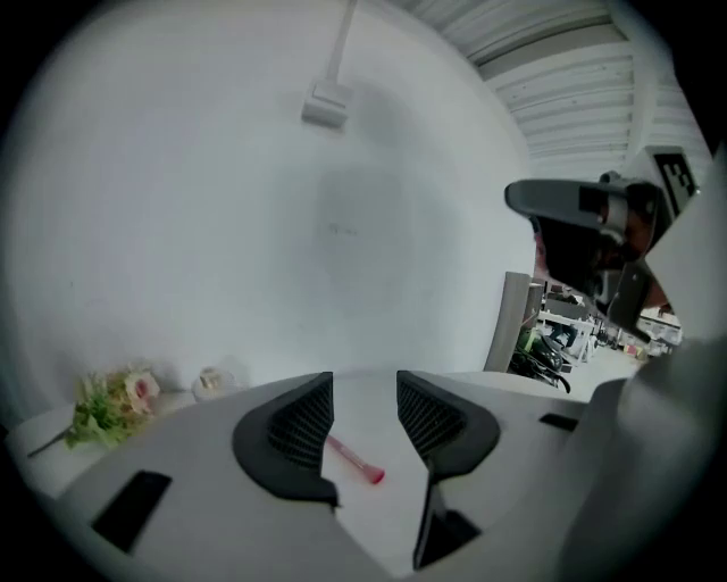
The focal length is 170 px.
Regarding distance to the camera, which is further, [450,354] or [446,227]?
[450,354]

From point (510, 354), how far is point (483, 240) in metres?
0.629

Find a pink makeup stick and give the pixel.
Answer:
(356, 462)

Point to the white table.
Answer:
(375, 526)

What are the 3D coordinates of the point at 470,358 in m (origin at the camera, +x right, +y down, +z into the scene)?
(0.497, 0.323, 0.688)

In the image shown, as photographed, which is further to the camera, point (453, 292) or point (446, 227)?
point (453, 292)

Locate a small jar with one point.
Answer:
(210, 383)

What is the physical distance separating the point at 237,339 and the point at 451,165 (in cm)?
71.4

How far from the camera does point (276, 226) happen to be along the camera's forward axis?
0.256 m

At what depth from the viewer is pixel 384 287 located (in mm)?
380

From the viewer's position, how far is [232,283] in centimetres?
23.6

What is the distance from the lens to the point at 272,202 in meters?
0.244

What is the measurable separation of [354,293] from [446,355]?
46.1cm

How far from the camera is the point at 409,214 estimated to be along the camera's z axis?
384 millimetres

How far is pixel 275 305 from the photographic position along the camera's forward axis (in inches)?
10.88

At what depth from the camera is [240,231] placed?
0.751 ft

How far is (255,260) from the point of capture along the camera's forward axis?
0.815ft

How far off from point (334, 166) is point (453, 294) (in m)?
0.496

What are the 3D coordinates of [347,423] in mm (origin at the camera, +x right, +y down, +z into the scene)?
(-28, 225, 243)

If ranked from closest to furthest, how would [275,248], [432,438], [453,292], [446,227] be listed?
[432,438] → [275,248] → [446,227] → [453,292]
